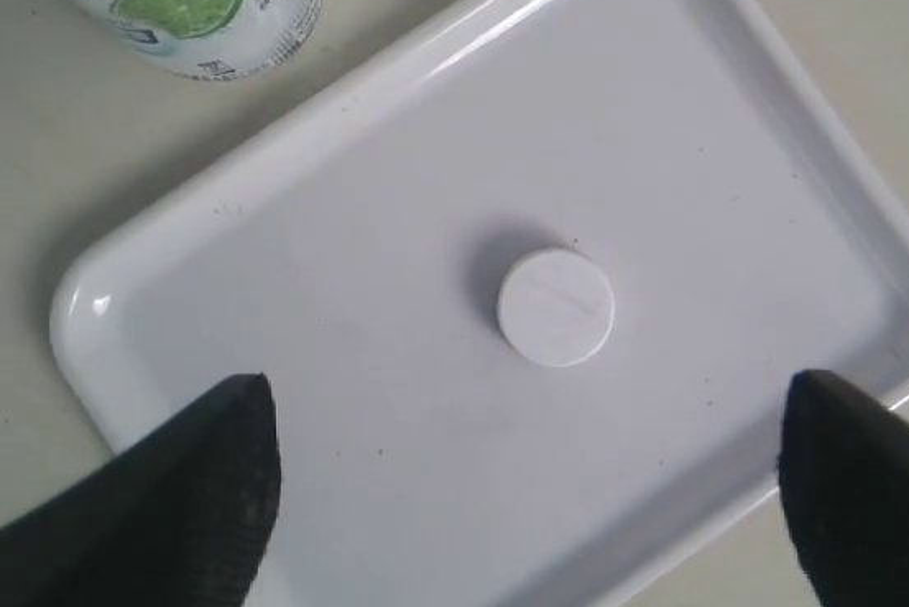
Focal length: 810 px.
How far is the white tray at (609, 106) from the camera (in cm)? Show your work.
Physical size: about 19.7 cm
Edges: (334, 83), (674, 563)
Size in the image = sqrt((674 - 334)^2 + (563 - 83)^2) = 588 px
Depth = focal length * physical size / size in the image = 810 * 19.7 / 588 = 27.1 cm
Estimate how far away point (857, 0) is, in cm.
29.0
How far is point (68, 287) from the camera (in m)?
0.273
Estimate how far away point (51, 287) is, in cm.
28.1
